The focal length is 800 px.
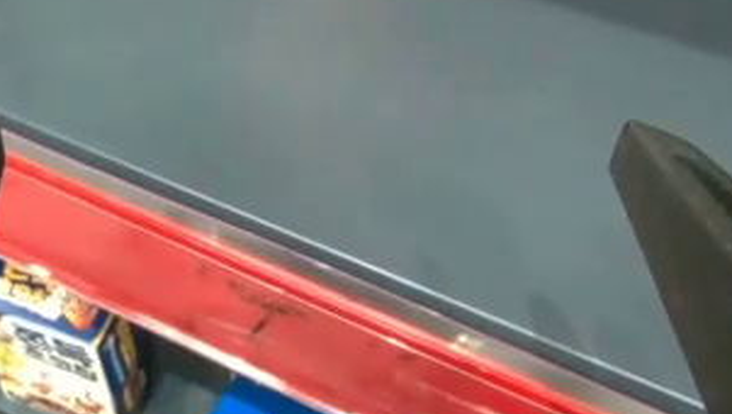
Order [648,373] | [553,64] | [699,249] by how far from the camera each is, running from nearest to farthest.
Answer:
[699,249], [648,373], [553,64]

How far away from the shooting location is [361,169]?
0.25 metres

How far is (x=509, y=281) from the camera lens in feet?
0.76

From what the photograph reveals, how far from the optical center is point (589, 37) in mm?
292

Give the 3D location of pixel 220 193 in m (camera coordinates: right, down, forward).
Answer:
(-0.044, -0.004, 0.237)

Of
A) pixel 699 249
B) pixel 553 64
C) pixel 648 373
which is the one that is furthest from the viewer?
pixel 553 64

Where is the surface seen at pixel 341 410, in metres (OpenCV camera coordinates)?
(-0.008, 0.061, 0.242)

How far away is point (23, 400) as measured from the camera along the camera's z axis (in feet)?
1.86

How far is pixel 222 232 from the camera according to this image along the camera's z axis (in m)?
0.23

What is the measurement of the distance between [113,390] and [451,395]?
0.35 metres

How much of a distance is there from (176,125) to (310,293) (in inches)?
2.86

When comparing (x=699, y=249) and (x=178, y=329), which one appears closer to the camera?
(x=699, y=249)

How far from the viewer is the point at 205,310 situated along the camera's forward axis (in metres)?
0.24

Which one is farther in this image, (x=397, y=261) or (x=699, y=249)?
(x=397, y=261)

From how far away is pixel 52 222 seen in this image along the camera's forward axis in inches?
9.70

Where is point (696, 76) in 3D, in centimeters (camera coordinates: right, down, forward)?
(11.2, -4.5, 28.6)

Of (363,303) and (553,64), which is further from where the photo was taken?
(553,64)

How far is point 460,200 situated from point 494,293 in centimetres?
3.2

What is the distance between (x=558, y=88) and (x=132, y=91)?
0.14 meters

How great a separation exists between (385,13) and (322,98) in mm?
49

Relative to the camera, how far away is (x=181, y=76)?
0.26m

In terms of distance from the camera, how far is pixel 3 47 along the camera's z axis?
262 mm

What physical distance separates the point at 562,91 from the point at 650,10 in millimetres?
58
